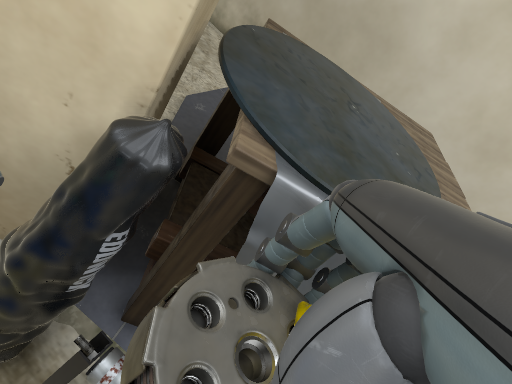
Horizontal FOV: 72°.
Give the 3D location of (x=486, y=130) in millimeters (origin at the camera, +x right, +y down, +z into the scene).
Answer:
(934, -249, 1424)

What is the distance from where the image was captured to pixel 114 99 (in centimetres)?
44.4

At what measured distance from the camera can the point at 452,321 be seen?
0.066m

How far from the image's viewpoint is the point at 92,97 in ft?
1.460

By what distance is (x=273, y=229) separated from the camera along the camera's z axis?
426mm

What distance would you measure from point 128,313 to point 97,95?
0.413 metres

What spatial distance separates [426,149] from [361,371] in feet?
2.579

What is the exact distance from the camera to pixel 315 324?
90mm

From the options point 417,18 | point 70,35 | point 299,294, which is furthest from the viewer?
point 417,18

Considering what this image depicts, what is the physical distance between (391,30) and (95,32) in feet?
4.608

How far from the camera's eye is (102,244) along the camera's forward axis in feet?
1.414

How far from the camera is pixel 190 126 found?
1.194 meters

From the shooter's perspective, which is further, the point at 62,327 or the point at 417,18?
the point at 417,18

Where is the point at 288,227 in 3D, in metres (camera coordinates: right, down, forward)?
(0.017, 0.019, 0.187)

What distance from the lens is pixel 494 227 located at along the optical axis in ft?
0.261

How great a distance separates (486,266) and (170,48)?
396mm

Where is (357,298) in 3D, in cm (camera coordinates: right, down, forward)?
(2.5, 2.6, 8.5)

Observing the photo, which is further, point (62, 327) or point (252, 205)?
point (62, 327)

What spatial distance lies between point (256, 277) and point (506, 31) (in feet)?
5.088

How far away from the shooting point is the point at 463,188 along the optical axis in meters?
1.542

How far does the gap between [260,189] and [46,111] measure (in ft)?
0.999

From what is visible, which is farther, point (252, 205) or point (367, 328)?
point (252, 205)

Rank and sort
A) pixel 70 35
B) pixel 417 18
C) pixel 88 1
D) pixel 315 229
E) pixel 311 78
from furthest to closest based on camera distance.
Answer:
pixel 417 18
pixel 311 78
pixel 70 35
pixel 88 1
pixel 315 229
